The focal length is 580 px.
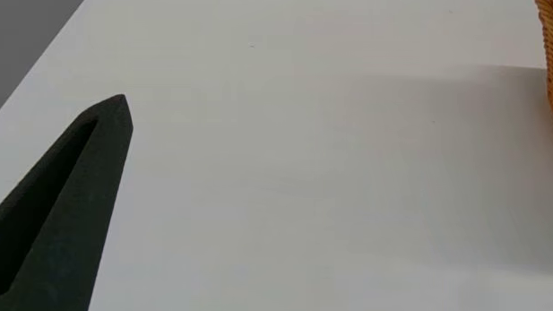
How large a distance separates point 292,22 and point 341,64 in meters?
0.084

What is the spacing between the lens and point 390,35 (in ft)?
1.783

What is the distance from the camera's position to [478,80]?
0.490 m

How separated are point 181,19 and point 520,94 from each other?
31.4cm

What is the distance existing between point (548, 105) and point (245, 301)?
1.010 feet

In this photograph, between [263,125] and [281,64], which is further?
[281,64]

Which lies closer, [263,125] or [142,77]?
[263,125]

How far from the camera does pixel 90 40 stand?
1.690 feet

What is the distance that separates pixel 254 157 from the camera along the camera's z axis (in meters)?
0.408

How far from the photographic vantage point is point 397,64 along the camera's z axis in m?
0.505

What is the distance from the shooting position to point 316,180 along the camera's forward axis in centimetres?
39.3

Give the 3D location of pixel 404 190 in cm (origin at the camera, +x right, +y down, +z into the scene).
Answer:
(8.7, 2.4, 38.9)

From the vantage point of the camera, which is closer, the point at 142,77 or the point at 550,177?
the point at 550,177

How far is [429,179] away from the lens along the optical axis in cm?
39.7

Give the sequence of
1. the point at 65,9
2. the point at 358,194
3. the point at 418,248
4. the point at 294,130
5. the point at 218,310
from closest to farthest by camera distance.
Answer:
the point at 218,310 < the point at 418,248 < the point at 358,194 < the point at 294,130 < the point at 65,9

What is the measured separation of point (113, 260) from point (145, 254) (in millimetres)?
18

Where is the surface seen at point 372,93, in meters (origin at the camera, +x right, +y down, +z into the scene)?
(0.079, -0.051, 0.471)

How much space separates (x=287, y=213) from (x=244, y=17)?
0.840 ft

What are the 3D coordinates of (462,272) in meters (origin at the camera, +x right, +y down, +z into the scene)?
(0.110, 0.069, 0.338)

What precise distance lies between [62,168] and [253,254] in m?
0.253

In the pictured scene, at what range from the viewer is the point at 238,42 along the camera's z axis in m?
0.522

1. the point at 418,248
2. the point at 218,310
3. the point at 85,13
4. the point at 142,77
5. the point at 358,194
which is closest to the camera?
the point at 218,310

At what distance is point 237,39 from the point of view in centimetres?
52.5
